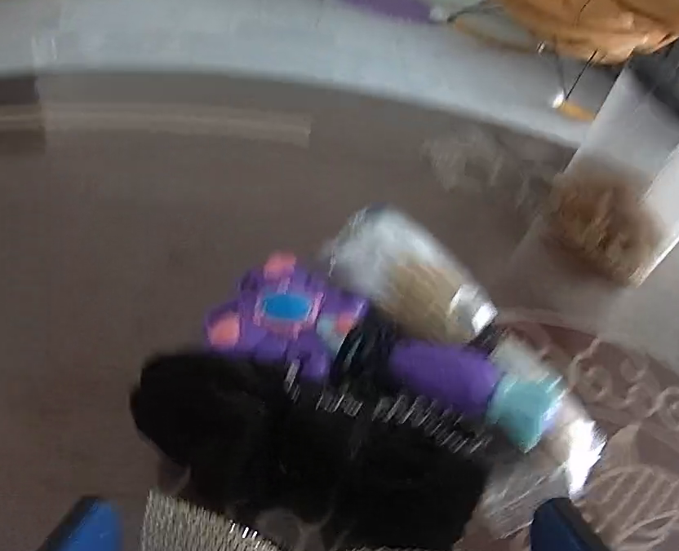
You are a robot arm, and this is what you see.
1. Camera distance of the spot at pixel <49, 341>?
About 17.0 cm from the camera.
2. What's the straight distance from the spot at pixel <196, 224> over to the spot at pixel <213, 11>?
188.0 cm
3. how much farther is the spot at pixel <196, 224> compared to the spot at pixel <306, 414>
The spot at pixel <196, 224> is farther by 8.9 cm.
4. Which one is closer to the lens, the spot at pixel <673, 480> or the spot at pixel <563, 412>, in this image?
It looks like the spot at pixel <563, 412> is nearer.
